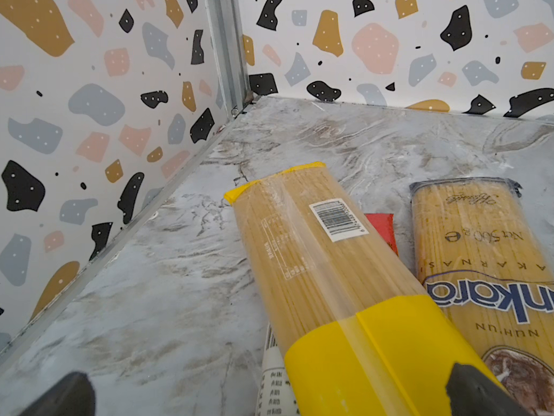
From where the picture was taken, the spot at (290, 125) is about 17.0 in away.
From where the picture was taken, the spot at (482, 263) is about 8.6 in away.
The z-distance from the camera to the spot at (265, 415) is 6.9 in.
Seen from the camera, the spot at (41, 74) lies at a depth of 11.4 in.
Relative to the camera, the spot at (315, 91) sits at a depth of 20.1 in.
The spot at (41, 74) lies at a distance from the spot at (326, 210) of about 10.0 in.
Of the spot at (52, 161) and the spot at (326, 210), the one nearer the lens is the spot at (326, 210).
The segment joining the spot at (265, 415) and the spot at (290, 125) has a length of 12.5 in.
